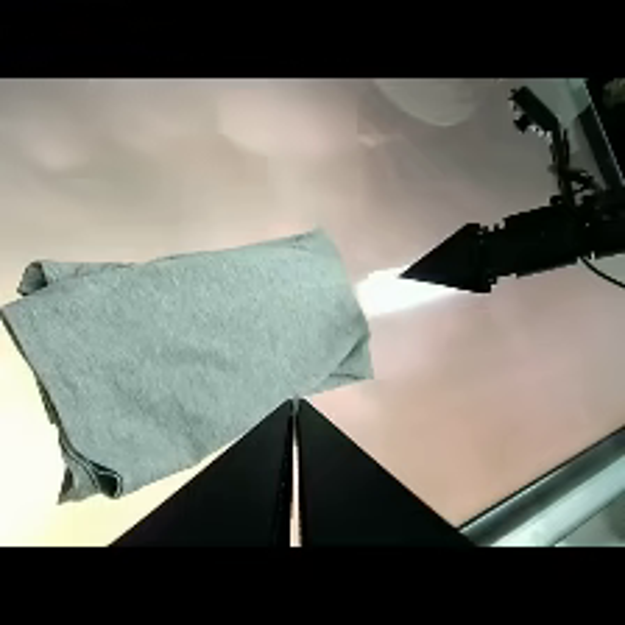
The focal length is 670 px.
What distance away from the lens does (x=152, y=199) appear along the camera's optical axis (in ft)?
1.94

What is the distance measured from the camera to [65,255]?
1.742ft

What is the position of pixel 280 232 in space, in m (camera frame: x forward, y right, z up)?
(0.666, -0.011, 0.090)

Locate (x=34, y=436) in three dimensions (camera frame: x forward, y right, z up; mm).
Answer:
(480, -184, -81)

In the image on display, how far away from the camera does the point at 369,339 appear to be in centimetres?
69.5

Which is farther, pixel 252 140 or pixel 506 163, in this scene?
pixel 506 163

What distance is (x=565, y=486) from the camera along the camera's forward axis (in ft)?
2.70

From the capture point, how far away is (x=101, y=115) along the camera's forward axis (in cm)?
58.5

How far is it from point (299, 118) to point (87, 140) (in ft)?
0.81

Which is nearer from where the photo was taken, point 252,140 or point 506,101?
point 252,140

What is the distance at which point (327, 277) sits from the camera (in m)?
0.67

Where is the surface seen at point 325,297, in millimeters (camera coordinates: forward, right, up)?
(656, 33, 26)

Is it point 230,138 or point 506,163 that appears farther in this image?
point 506,163

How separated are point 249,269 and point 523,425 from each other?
40.9 centimetres

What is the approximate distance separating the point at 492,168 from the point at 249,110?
38.8cm

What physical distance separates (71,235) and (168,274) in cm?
8.3

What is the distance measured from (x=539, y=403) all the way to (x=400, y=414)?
24.2 cm

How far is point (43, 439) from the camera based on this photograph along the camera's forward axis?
0.48 meters

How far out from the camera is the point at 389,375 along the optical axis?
0.70 m

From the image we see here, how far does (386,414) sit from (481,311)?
0.710ft

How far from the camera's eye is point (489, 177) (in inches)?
35.50
